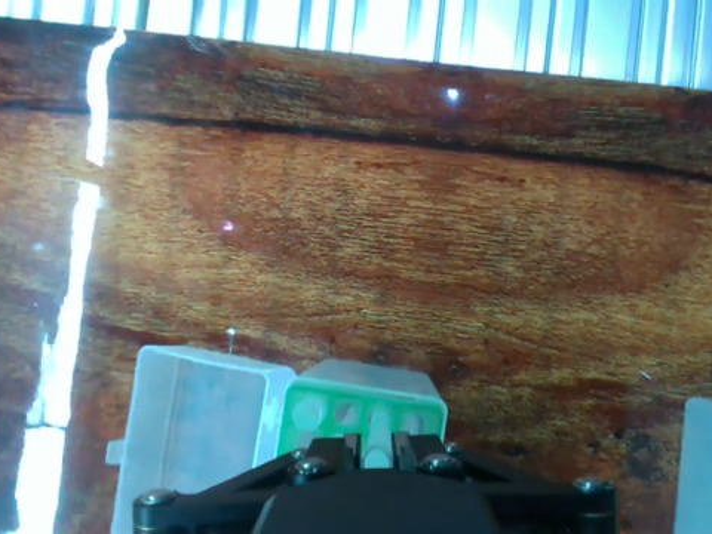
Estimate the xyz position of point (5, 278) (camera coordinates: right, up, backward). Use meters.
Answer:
(-0.255, -0.008, -0.502)

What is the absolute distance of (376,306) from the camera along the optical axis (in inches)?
18.92

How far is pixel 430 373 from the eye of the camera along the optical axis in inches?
18.77

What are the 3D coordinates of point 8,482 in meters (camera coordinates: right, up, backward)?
(-0.251, -0.156, -0.499)

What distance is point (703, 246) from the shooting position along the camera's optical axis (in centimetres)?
46.3

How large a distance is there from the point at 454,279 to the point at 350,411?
16.3 cm

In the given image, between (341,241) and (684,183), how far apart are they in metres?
0.246

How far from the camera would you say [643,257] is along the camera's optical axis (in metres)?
0.466

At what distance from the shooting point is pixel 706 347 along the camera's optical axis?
461mm

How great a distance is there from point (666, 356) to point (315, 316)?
0.250 m

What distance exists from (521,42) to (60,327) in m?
0.391

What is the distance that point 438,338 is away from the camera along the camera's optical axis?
18.77 inches

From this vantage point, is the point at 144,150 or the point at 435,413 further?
the point at 144,150

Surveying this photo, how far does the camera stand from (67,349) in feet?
1.633

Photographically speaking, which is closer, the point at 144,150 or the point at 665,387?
the point at 665,387

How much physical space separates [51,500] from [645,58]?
0.531m

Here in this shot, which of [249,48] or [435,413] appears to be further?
[249,48]

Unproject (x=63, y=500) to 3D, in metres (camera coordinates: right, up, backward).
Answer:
(-0.210, -0.168, -0.496)

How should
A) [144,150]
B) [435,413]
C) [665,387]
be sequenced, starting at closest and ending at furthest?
[435,413]
[665,387]
[144,150]

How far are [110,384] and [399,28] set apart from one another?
331 mm

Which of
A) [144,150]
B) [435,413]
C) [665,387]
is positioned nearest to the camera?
[435,413]

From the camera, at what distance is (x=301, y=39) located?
19.25 inches

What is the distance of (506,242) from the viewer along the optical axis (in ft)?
1.555
